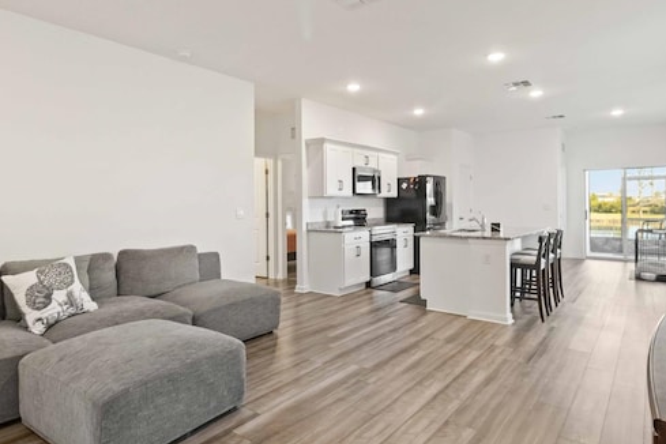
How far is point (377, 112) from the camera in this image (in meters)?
7.21

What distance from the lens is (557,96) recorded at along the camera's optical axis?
20.7 feet

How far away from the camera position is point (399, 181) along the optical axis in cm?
795

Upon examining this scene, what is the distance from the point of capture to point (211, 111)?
4862 millimetres

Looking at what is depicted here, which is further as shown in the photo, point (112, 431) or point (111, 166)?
point (111, 166)

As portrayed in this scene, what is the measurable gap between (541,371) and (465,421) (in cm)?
110

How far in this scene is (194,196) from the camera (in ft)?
15.4

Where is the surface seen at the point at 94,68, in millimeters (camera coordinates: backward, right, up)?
(-3791, -2190, 1406)

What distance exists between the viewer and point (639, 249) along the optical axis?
24.1ft

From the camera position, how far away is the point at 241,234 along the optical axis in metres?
5.22

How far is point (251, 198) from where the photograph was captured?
5320 millimetres

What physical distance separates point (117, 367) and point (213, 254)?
2.52m

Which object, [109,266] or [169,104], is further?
[169,104]

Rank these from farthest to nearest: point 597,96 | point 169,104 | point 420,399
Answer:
point 597,96, point 169,104, point 420,399

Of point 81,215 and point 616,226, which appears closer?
point 81,215

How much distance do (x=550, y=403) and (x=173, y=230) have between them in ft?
12.1

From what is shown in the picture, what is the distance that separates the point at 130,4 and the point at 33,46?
37.7 inches

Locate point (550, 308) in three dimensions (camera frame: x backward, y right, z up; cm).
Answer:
(-508, 252, -100)

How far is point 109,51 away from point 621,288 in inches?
288

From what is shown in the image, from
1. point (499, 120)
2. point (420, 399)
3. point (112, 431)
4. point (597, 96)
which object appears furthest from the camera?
point (499, 120)

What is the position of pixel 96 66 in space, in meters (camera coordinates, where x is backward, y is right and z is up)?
(-3.80, -2.18, 1.43)

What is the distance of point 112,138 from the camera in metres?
3.94

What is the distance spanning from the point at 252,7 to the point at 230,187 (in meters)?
2.28
